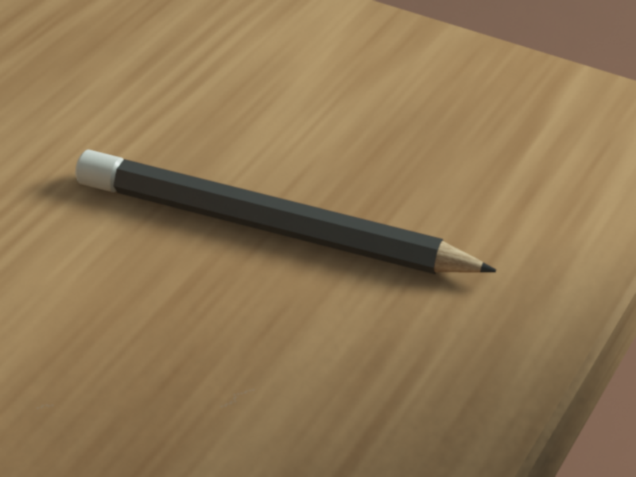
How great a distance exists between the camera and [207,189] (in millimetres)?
462

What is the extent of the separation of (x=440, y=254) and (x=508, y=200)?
0.140 feet

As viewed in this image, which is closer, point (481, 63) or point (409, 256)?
point (409, 256)

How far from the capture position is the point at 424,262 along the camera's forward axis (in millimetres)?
447

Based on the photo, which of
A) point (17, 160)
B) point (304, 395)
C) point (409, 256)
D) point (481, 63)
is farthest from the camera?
point (481, 63)

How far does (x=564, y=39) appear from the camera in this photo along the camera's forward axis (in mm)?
1799

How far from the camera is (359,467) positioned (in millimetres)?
396

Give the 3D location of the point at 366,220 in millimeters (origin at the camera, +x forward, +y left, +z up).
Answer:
(454, -13, 5)

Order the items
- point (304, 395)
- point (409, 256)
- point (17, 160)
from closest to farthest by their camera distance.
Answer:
1. point (304, 395)
2. point (409, 256)
3. point (17, 160)

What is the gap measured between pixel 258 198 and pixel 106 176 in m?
0.044

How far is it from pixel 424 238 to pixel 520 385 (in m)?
0.053

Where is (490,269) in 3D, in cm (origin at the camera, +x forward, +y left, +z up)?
(44.6, -4.6, -0.8)

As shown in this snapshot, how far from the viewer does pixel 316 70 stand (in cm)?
52.9

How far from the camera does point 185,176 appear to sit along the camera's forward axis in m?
0.467

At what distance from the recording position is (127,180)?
0.468 metres

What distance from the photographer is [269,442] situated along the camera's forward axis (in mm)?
401

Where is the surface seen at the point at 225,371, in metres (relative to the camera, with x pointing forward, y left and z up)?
(0.419, 0.023, -0.034)

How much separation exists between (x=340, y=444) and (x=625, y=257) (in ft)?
0.359

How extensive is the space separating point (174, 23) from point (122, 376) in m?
0.168

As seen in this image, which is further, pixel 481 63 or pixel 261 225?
pixel 481 63

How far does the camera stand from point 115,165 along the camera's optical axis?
46.9 centimetres

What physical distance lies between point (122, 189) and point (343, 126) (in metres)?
0.075
